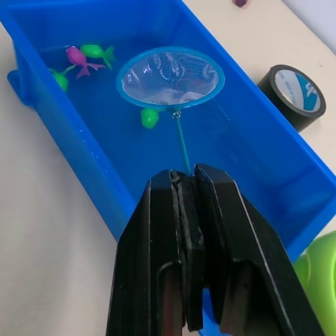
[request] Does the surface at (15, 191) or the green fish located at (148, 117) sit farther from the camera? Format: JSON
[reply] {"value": "green fish located at (148, 117)"}
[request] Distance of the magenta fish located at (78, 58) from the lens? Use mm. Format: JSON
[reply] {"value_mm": 255}
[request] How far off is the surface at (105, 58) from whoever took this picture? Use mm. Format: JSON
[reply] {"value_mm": 277}
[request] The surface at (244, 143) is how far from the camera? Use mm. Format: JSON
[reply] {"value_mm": 291}
